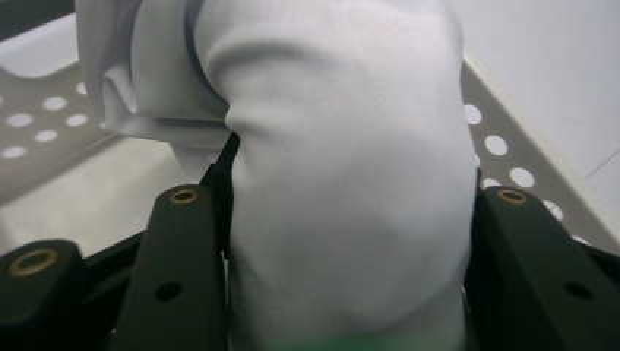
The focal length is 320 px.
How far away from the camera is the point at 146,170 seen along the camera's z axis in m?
0.171

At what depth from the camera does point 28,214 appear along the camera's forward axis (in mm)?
158

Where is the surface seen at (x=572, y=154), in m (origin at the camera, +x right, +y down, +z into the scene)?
(0.171, -0.014, 0.205)

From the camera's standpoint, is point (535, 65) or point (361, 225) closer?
point (361, 225)

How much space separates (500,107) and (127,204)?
176 millimetres

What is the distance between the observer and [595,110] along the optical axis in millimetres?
216

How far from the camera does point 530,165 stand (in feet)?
0.373

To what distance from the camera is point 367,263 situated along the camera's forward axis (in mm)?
55

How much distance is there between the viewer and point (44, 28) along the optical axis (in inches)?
4.98

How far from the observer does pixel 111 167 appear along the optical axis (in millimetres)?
170

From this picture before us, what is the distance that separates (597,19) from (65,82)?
1.135 feet

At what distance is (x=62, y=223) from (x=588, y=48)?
35.6 cm

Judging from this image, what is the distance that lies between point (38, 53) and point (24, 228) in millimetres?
88

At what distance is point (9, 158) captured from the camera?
0.146m

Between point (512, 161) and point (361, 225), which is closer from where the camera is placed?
point (361, 225)

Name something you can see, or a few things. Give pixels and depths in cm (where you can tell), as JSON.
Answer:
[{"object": "tray wall", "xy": [513, 155], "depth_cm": 11.7}, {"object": "white cloth", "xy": [344, 182]}]

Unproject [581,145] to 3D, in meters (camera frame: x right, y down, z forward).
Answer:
(0.179, -0.020, 0.208)
